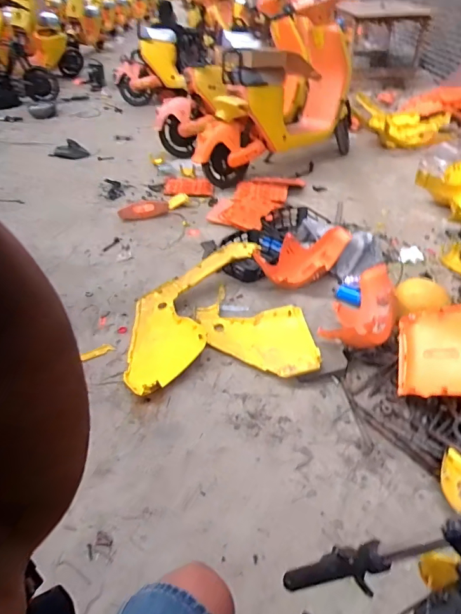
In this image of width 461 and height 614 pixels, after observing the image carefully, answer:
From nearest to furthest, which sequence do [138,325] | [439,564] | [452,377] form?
[439,564] → [452,377] → [138,325]

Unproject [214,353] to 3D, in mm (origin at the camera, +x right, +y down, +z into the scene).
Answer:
(-56, 168, 1512)

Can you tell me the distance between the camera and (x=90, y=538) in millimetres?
1039

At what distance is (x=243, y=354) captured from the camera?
4.965ft

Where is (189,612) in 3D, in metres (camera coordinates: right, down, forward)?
(-0.052, 0.387, 0.530)

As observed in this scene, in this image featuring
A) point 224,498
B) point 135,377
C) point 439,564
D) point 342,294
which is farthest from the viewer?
point 342,294

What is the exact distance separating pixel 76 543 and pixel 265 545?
0.47m

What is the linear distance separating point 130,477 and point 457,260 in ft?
5.88

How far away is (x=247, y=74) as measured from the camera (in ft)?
8.14

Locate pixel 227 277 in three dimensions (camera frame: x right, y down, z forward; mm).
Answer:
(-13, -134, 1902)

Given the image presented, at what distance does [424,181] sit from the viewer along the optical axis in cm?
216.0

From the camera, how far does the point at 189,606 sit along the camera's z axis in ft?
1.75

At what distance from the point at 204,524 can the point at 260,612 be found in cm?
22.5

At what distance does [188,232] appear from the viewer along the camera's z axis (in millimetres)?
2326

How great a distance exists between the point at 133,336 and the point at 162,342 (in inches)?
4.99

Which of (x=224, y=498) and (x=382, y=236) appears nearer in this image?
(x=224, y=498)

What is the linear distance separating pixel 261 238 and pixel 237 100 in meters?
0.99

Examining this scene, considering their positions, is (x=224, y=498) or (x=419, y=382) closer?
(x=224, y=498)

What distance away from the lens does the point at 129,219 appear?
7.576ft

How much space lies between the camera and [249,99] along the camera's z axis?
2.55m

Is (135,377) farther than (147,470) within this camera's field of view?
Yes

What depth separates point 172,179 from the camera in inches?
108.48

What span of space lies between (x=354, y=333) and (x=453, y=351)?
30.3 centimetres
